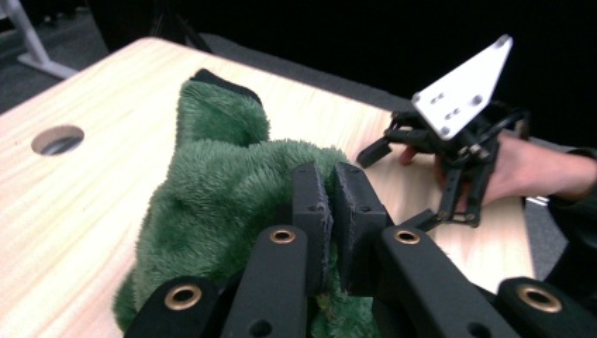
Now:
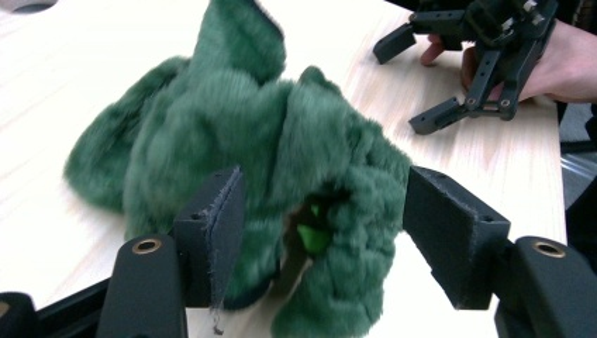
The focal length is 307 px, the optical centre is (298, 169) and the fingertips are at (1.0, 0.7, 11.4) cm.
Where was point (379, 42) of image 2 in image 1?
[360, 153]
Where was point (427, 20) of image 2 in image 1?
[398, 136]
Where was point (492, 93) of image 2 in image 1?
[459, 202]
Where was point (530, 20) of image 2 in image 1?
[477, 154]
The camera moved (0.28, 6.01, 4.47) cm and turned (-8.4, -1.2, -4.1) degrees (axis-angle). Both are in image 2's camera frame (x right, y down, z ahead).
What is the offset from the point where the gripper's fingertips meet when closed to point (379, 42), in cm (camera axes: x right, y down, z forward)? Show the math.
In image 1: (360, 153)
Lens distortion: small
Without the rotation = (360, 153) rotated by (8.4, 1.2, 4.1) degrees = (371, 112)
Parallax in y = 112 - 42 = 70 px
Pixels from centre = 112 - 169 = -57 px
Depth = (focal length · move down - pixels from centre · move ahead) / parallax = (307 · 6.01 - (-57) · 4.47) / 70 = (1845.07 - (-254.79)) / 70 = 2099.86 / 70 = 30.0 cm
Right of the camera = (x - centre x) · depth / focal length = (379 - 298) · 30.0 / 307 = 7.9 cm
Down from the camera = (y - centre y) · depth / focal length = (42 - 169) · 30.0 / 307 = -12.4 cm
From the fingertips = (right, down, depth) - fingertips = (7.9, -12.4, 30.0) - (1.0, 0.7, 11.4) = (6.9, -13.1, 18.6) cm
Between the fingers? no
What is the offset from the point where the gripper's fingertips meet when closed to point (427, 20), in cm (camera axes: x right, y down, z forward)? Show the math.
In image 1: (398, 136)
Lens distortion: small
Without the rotation = (398, 136) rotated by (8.4, 1.2, 4.1) degrees = (412, 97)
Parallax in y = 97 - 20 = 77 px
Pixels from centre = 97 - 169 = -72 px
Depth = (focal length · move down - pixels from centre · move ahead) / parallax = (307 · 6.01 - (-72) · 4.47) / 77 = (1845.07 - (-321.84)) / 77 = 2166.91 / 77 = 28.1 cm
Right of the camera = (x - centre x) · depth / focal length = (427 - 298) · 28.1 / 307 = 11.8 cm
Down from the camera = (y - centre y) · depth / focal length = (20 - 169) · 28.1 / 307 = -13.6 cm
From the fingertips = (right, down, depth) - fingertips = (11.8, -13.6, 28.1) - (1.0, 0.7, 11.4) = (10.8, -14.3, 16.7) cm
Between the fingers? no
